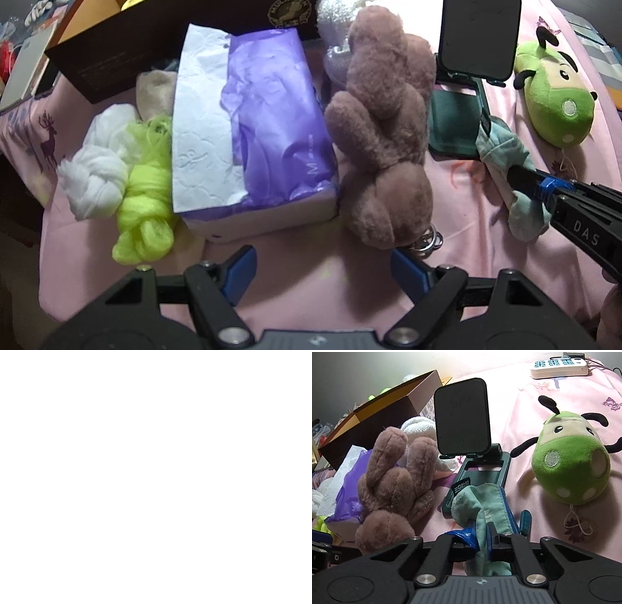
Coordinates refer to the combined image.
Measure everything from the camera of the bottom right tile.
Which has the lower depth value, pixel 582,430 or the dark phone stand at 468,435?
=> pixel 582,430
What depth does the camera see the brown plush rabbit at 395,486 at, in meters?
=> around 0.198 meters
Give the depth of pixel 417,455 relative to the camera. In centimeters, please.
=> around 21.8 centimeters
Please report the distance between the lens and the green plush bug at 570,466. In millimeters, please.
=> around 135 millimeters
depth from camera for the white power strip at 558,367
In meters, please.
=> around 0.395 meters
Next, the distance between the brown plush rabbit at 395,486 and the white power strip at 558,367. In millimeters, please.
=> around 487 millimeters
